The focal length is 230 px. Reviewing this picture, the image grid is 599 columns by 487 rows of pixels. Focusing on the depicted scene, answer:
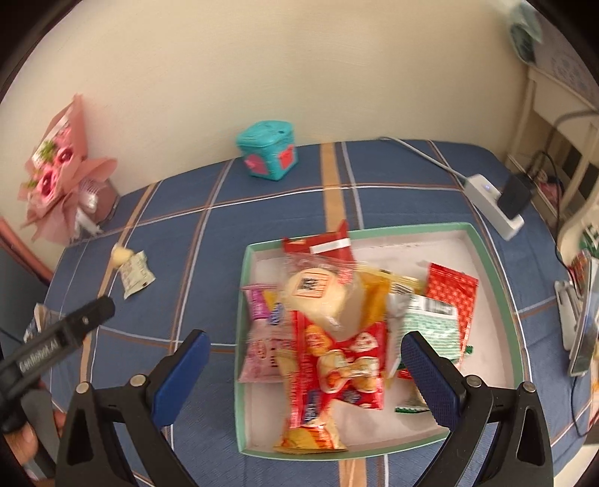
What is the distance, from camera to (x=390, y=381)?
19.3cm

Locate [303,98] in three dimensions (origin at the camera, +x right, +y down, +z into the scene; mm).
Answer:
(-1, -308, 349)

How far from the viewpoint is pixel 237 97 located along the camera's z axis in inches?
13.35

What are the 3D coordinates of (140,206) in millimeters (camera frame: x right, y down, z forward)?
(-381, -135, 429)

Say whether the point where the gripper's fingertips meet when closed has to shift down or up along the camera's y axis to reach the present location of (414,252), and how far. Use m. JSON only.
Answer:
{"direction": "up", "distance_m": 0.050}

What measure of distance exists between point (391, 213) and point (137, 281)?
39.9cm

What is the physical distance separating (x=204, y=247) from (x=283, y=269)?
0.132 m

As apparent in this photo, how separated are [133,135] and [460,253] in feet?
2.202

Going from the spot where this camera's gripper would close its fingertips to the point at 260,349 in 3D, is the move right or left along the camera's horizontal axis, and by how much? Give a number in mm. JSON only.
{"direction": "left", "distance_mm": 39}

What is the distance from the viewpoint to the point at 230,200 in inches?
14.40

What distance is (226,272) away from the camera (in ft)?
0.953

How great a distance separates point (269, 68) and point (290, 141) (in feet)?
0.501

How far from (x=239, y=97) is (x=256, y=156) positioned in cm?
14.4

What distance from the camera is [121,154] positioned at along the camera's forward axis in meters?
0.392

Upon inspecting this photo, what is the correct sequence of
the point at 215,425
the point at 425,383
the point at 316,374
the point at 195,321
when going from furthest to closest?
the point at 195,321
the point at 215,425
the point at 316,374
the point at 425,383

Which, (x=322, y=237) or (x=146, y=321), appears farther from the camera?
(x=146, y=321)

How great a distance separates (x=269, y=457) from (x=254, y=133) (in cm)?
42.4

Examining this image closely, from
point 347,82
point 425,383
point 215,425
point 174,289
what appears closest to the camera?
point 425,383

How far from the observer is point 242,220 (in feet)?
1.096

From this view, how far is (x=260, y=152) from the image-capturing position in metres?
0.329

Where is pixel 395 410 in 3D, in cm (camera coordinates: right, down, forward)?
(8.5, 13.5, 16.9)

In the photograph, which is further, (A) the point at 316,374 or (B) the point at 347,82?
(B) the point at 347,82

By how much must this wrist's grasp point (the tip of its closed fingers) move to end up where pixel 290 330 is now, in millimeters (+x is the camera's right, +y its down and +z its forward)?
(-11, 16, 45)

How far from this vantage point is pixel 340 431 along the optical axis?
0.175 metres

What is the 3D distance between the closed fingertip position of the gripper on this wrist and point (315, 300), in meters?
0.048

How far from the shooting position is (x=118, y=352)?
0.810 ft

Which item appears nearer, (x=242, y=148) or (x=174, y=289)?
(x=174, y=289)
